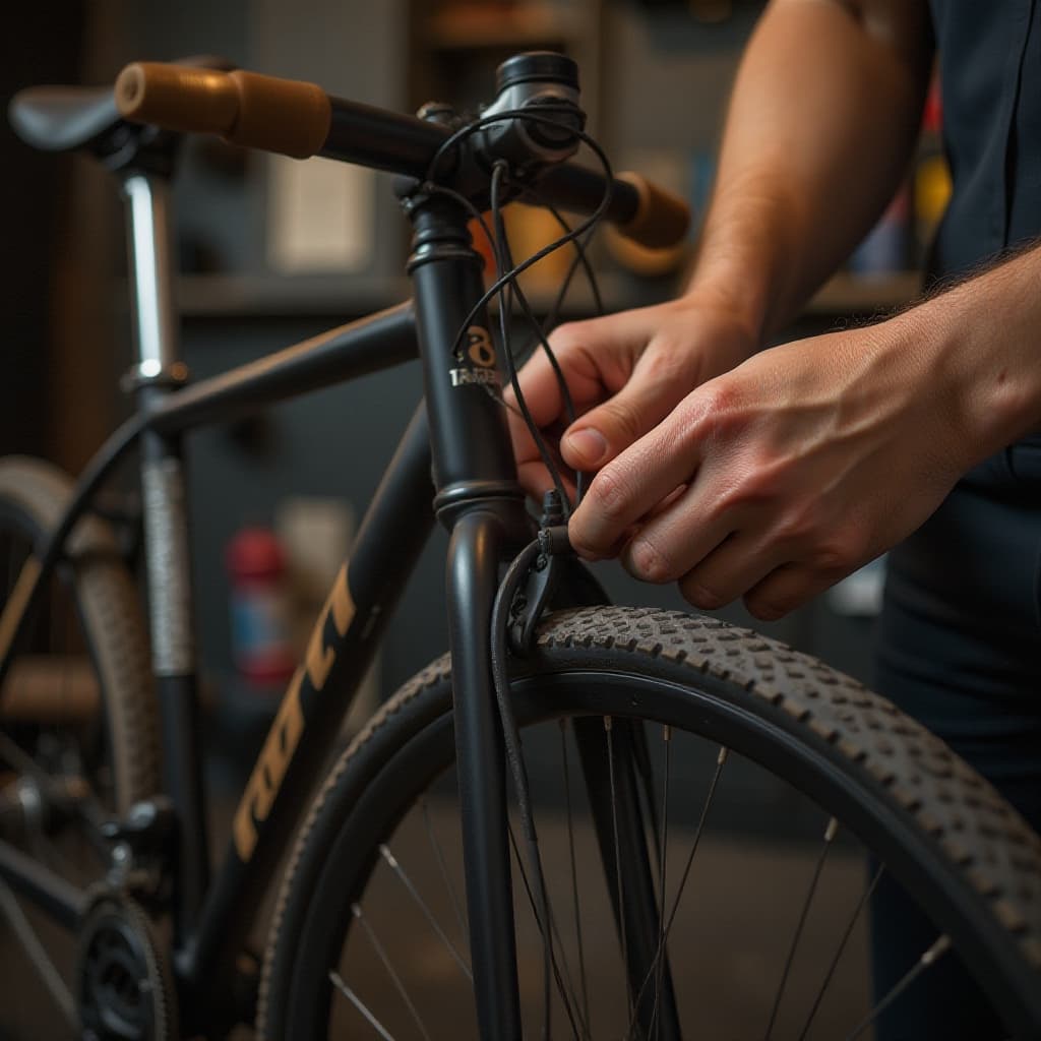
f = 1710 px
Prompt: the cork handlebar grip near (226,105) how wide
Tell me briefly.
Response: Best guess: 40 millimetres.

Prompt: depth from camera for the bicycle handlebar
Answer in a sentence.
Response: The camera is 1029 millimetres from the bicycle handlebar.

Prompt: What would you say the width of the down tube is? Tell me briefly.
Response: 44 millimetres

Prompt: Which has the lower depth value, the cork handlebar grip near (226,105) or the down tube? Answer in a sentence.
Response: That would be the cork handlebar grip.

